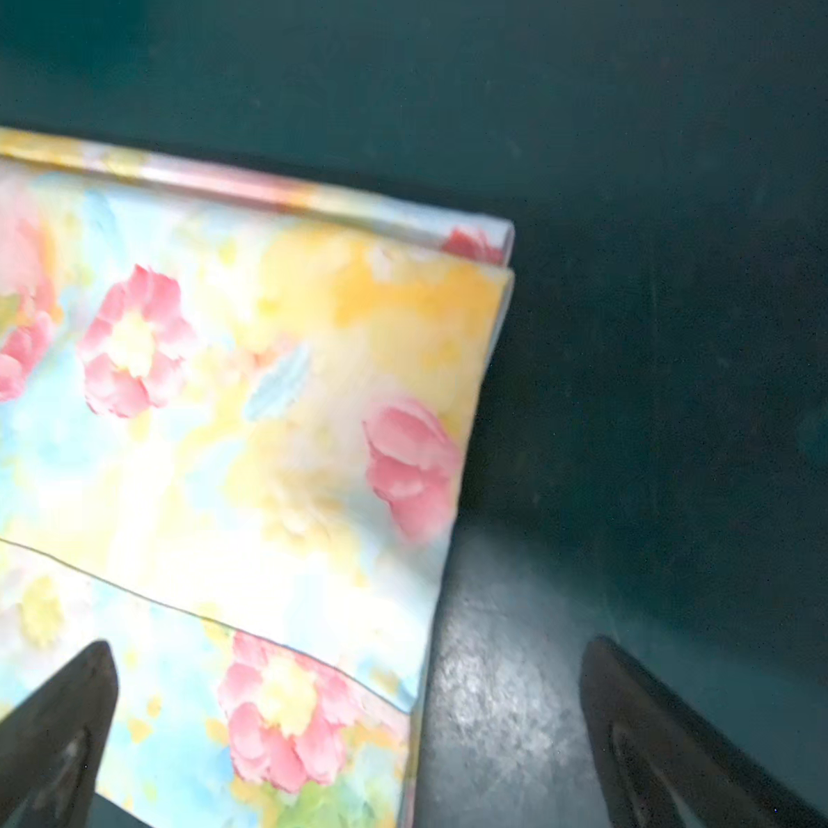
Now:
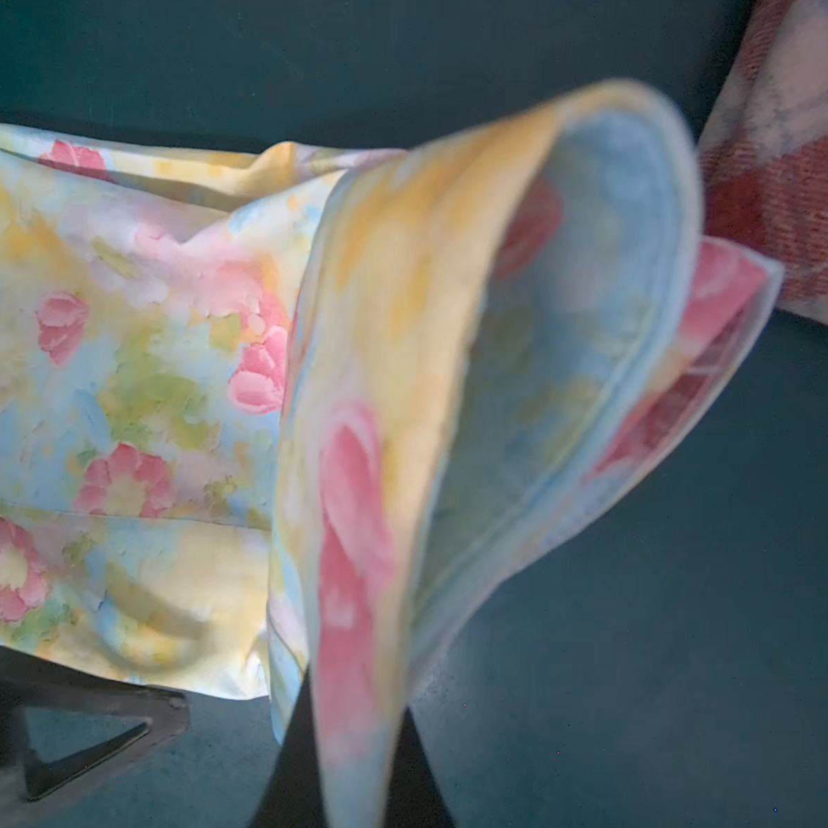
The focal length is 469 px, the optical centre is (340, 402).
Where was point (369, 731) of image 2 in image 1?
moved
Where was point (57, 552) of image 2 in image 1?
moved
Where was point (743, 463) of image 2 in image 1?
out of view
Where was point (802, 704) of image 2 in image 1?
out of view
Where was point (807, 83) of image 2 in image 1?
out of view
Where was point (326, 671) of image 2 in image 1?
moved
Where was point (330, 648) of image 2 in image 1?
moved
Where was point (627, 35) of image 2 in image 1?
out of view
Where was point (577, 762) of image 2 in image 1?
out of view
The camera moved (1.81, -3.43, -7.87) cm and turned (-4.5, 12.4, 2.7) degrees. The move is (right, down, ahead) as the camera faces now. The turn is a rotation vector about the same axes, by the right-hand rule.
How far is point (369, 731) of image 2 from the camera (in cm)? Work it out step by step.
Match in image 1: it moved, so can't triangulate
Depth ≈ 6.4 cm
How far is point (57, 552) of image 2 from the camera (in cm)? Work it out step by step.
Match in image 1: it moved, so can't triangulate
Depth ≈ 21.7 cm
